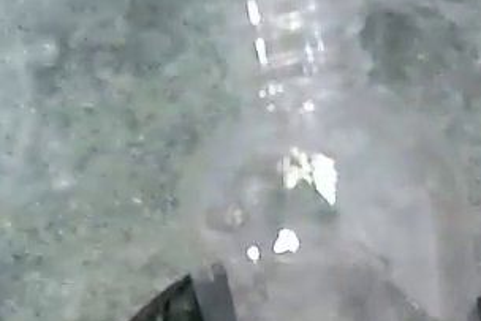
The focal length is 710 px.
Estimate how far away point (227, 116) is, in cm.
14.2
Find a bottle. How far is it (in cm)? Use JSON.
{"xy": [329, 212], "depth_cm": 13.9}
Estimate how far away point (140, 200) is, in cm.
15.0
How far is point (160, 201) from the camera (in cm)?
15.1
